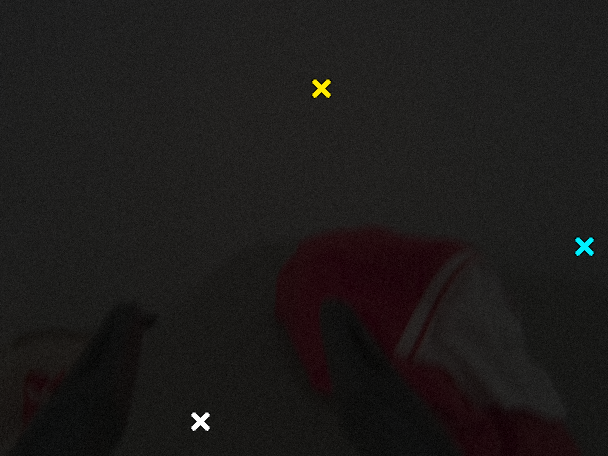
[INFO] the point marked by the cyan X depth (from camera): 66.3 cm
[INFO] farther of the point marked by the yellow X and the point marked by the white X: the point marked by the yellow X
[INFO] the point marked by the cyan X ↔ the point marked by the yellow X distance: 42.5 cm
